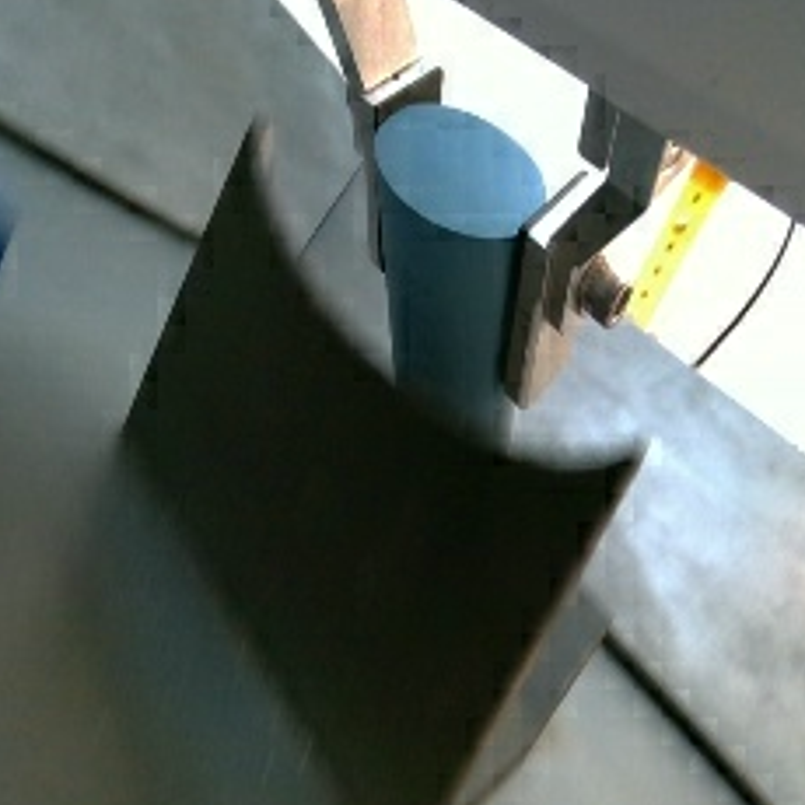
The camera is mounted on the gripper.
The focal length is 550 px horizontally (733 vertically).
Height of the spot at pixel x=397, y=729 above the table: 1.5 centimetres
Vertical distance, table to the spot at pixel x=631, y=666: 0.0 centimetres
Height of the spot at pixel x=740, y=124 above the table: 10.3 centimetres
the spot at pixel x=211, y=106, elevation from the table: 6.8 centimetres
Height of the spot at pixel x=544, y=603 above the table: 4.8 centimetres
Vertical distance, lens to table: 7.2 centimetres
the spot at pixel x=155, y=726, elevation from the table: 0.0 centimetres
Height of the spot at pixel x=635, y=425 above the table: 8.9 centimetres
